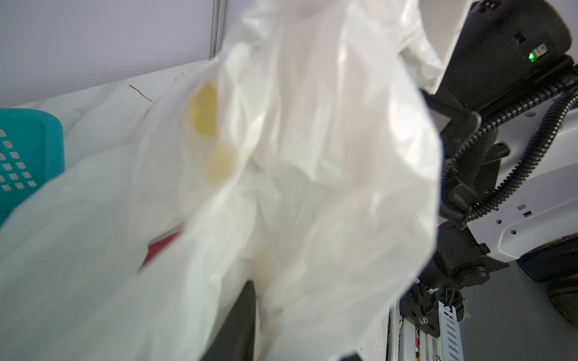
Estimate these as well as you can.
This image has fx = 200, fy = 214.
Is the surface at (386,307) nearer to the camera than the surface at (485,325), or the other way round?
The surface at (386,307).
What's the camera depth reading for the surface at (339,347)?
Around 6.1 cm.
What's nearer the camera in this picture, the surface at (186,48) or the surface at (500,93)?
The surface at (500,93).
From the camera, how far is the surface at (493,112)?
Around 14.3 cm.
Need depth of the surface at (178,61) from the camera.
Around 59.9 cm.
